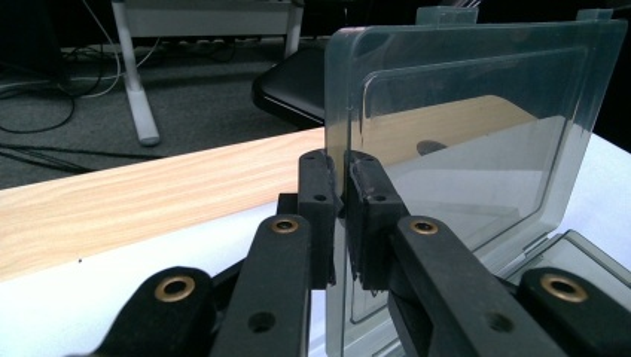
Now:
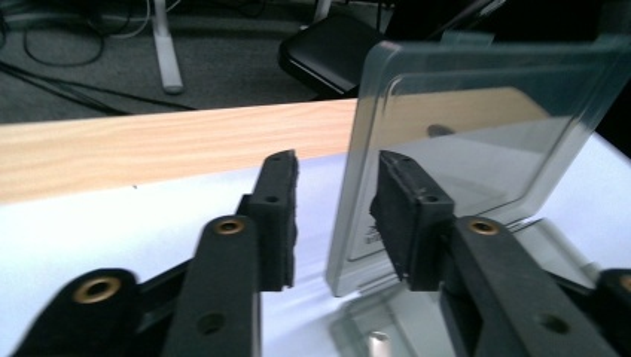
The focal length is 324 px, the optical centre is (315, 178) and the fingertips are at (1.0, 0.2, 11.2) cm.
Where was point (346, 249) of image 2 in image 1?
[346, 306]
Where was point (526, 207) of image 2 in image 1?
[545, 220]
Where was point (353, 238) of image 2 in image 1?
[352, 292]
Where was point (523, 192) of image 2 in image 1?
[538, 203]
